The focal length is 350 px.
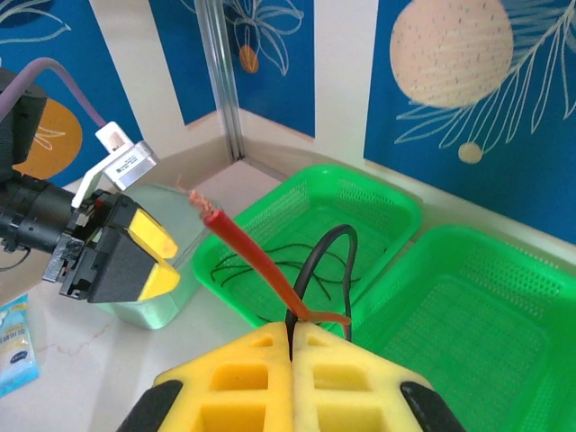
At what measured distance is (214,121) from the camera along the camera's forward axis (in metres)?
0.911

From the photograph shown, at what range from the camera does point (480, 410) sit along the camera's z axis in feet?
1.551

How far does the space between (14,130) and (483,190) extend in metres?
0.603

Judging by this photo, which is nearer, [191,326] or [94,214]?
[94,214]

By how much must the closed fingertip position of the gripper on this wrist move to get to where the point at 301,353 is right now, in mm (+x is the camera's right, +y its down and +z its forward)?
(2, -5, -20)

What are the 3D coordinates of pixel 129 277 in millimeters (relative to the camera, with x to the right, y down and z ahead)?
(-123, 48, 275)

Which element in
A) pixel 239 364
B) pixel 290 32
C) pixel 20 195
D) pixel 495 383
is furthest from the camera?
pixel 290 32

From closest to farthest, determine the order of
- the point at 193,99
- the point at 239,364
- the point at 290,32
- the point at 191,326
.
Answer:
the point at 239,364 < the point at 191,326 < the point at 290,32 < the point at 193,99

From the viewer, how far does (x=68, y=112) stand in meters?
0.649

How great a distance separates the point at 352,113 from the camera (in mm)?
665

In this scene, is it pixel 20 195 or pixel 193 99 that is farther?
pixel 193 99

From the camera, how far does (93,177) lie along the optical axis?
0.938 ft

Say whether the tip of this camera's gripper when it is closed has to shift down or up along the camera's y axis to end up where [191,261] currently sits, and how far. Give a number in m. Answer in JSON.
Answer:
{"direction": "down", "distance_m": 0.044}

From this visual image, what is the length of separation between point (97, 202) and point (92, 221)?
0.028 m

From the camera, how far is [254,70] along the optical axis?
78.8 centimetres

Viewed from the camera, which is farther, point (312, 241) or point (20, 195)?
point (312, 241)

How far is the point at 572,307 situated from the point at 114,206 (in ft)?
2.003

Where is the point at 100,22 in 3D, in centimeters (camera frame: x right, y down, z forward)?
(-33.2, -34.7, 62.5)

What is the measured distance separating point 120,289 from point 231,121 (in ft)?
2.355

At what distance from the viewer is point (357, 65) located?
1.971 feet

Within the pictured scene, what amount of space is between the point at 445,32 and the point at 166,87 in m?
0.565

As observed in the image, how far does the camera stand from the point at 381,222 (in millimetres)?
708

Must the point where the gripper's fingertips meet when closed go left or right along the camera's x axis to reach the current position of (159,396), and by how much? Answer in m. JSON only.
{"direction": "left", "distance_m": 0.023}

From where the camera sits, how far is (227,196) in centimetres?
84.8

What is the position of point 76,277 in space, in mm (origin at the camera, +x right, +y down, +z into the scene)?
(-161, 47, 269)

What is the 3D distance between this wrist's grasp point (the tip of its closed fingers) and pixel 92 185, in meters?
0.263

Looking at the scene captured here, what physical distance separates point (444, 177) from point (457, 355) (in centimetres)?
28.7
